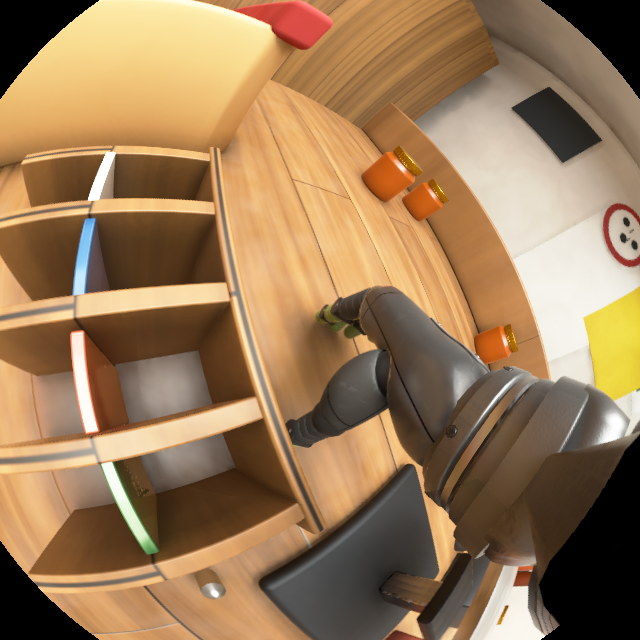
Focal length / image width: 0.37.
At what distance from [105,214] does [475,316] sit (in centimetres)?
88.2

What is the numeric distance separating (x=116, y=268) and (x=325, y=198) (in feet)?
1.075

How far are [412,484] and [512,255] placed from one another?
5.707ft

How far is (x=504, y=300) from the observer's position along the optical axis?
600 mm

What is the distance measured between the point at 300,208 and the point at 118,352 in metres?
0.276

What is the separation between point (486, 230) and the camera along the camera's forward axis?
60.9cm

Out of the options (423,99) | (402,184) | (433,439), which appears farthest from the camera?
(423,99)

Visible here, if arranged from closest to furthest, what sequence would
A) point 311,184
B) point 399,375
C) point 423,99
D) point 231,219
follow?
point 399,375 < point 231,219 < point 311,184 < point 423,99

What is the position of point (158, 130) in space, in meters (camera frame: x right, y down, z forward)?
(-0.171, -0.201, 0.147)

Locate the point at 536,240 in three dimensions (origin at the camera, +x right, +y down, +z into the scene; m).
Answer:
(1.501, -0.551, 1.062)

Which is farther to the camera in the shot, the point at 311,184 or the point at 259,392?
the point at 311,184

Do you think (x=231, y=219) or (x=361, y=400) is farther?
(x=231, y=219)

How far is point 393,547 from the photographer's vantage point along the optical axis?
0.161 meters

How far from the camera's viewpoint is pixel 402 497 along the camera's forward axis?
0.644ft

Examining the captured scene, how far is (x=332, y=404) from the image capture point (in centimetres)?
10.6

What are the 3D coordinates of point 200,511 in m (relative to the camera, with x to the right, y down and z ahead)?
(-0.054, 0.087, 0.071)

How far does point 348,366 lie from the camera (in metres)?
0.105

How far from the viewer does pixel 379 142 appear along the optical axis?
2.737 ft

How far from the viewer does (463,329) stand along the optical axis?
569mm

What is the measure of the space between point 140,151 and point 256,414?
0.147 metres

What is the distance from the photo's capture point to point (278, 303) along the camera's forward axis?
21.6cm

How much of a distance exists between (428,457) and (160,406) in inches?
5.81

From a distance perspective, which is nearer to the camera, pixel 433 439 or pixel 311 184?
pixel 433 439
